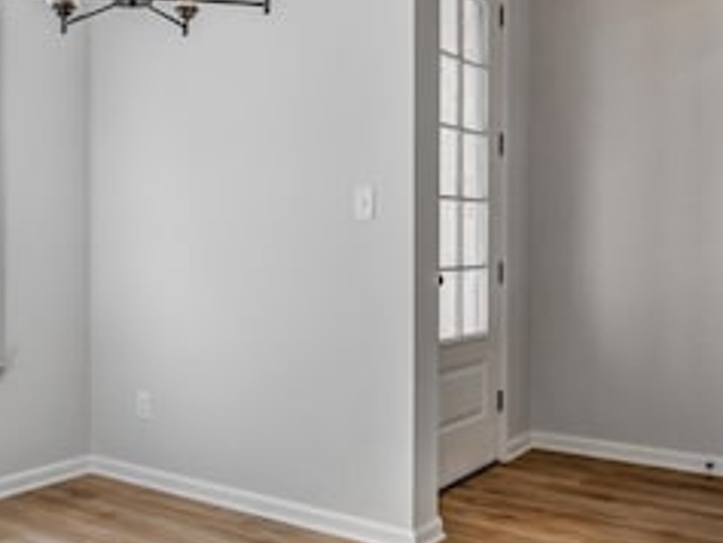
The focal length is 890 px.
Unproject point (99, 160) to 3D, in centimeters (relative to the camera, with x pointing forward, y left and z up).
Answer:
(429, 132, 56)

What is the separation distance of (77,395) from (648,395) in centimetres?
303

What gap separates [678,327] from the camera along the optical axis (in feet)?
17.0

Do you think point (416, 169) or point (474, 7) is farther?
point (474, 7)

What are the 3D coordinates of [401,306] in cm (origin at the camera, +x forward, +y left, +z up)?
(358, -12, -13)

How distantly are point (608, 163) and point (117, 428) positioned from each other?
9.99 ft

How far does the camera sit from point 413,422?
358 centimetres

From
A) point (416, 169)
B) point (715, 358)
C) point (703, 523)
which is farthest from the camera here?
point (715, 358)

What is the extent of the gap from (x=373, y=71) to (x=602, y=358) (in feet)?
8.23

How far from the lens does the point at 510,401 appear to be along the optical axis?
5.30 m

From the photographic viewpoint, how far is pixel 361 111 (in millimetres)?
3624

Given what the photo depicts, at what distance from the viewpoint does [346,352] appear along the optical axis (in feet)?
12.2

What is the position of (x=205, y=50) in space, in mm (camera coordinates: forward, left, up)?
(3957, 714, 1007)

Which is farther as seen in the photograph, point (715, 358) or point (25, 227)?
point (715, 358)

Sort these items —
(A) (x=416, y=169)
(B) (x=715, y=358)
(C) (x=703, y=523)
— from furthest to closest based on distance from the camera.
(B) (x=715, y=358)
(C) (x=703, y=523)
(A) (x=416, y=169)

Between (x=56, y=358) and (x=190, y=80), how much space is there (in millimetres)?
1502

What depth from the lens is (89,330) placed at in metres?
4.35

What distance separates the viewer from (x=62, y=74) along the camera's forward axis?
415 centimetres

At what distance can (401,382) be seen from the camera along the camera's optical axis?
11.8 ft

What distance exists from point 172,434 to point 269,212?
1.19 meters

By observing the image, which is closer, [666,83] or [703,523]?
[703,523]

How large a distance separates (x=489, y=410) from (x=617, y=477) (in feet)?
2.19

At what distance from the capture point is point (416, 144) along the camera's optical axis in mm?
3532
